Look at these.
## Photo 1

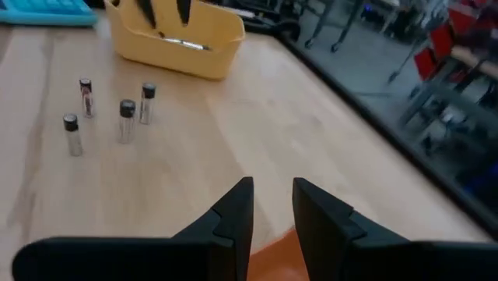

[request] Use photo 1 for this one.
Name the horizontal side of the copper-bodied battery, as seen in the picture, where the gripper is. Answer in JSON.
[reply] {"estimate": "right"}
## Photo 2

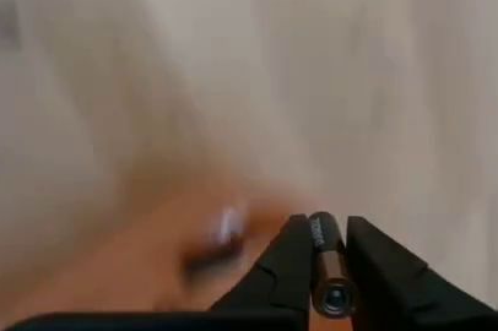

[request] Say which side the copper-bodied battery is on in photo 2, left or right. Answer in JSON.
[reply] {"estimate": "right"}
